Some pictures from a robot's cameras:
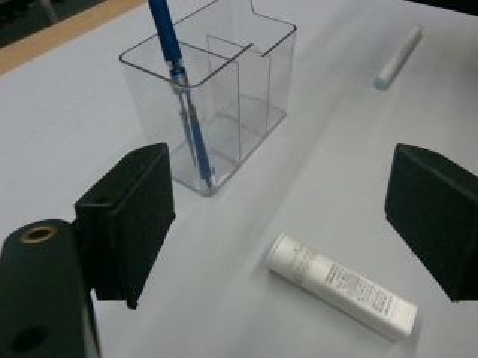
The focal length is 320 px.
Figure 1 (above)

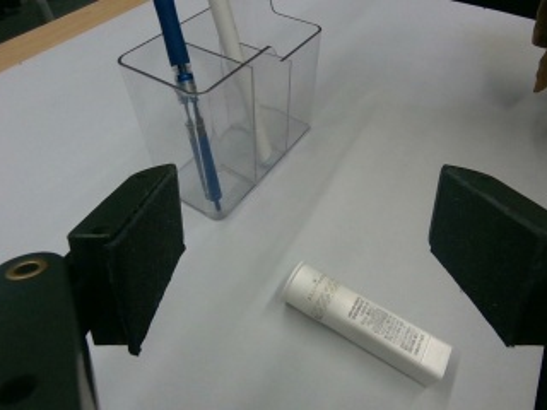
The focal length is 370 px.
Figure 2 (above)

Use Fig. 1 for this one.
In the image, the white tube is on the right.
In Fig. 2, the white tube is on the right.
